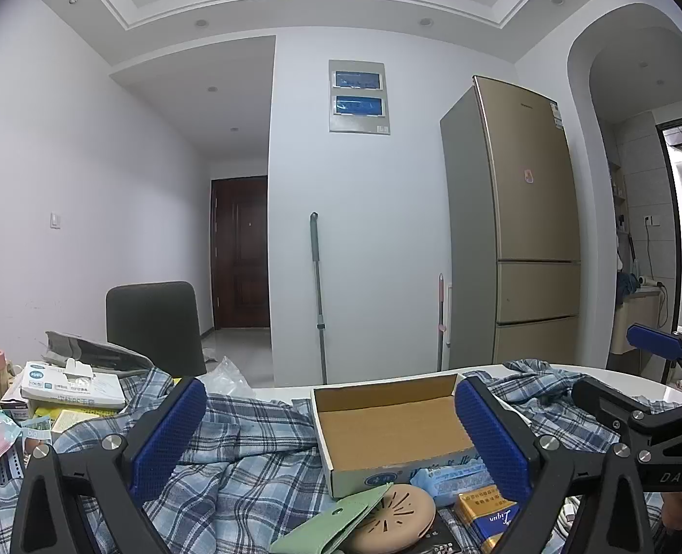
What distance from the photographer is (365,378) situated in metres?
1.519

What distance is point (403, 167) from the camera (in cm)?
149.7

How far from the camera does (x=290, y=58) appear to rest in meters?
1.403

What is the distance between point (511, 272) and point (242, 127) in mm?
3064

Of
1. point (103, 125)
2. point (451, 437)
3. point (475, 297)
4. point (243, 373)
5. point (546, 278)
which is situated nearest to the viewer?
point (451, 437)

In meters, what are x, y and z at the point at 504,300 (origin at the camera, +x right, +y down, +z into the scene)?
(0.649, 0.086, 1.060)

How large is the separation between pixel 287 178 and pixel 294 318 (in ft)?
2.337

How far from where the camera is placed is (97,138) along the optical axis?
1.361 meters

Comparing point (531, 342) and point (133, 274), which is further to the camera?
point (133, 274)

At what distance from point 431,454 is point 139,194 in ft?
8.863

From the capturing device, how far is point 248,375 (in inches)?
96.93

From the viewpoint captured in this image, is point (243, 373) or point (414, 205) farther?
point (243, 373)

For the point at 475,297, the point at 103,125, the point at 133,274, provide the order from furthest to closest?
the point at 133,274 → the point at 103,125 → the point at 475,297

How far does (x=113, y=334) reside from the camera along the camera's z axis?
2.620ft

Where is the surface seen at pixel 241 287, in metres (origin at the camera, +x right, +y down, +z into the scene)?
(-1.395, 0.136, 4.020)

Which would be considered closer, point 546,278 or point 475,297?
point 546,278

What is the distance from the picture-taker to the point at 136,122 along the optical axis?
1832 millimetres

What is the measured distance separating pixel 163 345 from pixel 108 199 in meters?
1.507

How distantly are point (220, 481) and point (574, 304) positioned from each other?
1501mm

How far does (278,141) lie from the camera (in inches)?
56.46

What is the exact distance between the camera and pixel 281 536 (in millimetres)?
170

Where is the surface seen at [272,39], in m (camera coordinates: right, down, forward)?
(-0.436, -1.589, 1.483)

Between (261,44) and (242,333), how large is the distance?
11.193ft
